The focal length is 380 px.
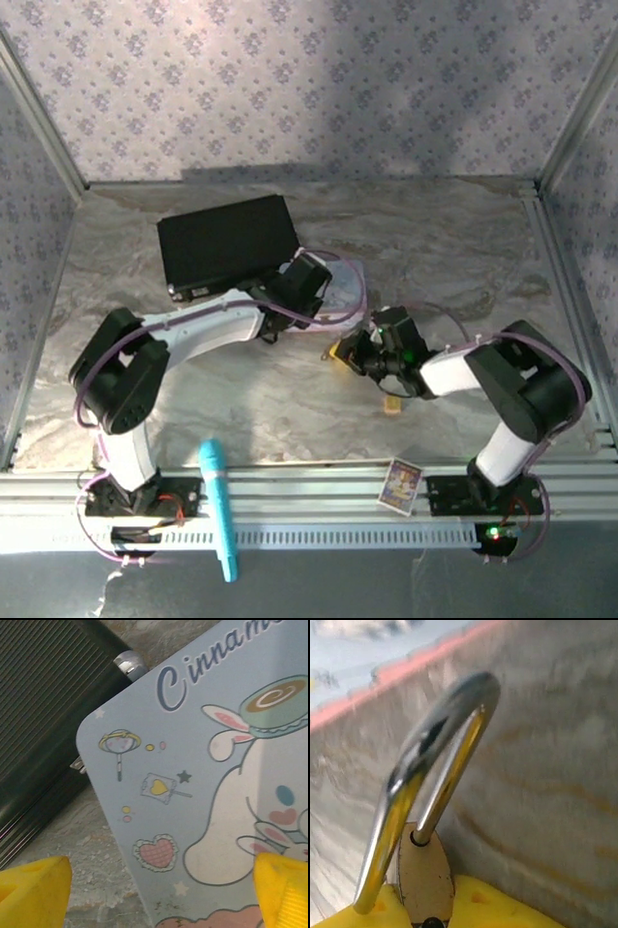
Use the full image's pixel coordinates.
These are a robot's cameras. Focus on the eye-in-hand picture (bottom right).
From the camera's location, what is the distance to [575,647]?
64 mm

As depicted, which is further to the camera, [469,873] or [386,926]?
[469,873]

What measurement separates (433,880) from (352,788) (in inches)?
2.42

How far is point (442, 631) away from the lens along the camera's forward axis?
79 millimetres

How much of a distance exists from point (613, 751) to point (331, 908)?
158 mm

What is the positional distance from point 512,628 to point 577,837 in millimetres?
41

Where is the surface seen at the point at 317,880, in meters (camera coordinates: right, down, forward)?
(-0.074, 0.053, 0.184)

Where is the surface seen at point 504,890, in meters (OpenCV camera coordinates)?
(0.009, 0.026, 0.088)

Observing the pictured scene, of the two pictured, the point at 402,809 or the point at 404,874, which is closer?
the point at 402,809

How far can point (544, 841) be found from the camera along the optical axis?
0.08 metres

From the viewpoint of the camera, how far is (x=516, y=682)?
0.07 m

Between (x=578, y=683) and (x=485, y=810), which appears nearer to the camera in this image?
(x=578, y=683)

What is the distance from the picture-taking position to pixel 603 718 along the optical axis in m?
0.06

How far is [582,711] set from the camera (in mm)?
66

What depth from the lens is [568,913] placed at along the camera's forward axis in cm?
7.6

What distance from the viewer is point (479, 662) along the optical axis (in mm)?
80

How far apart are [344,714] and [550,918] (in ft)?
0.30
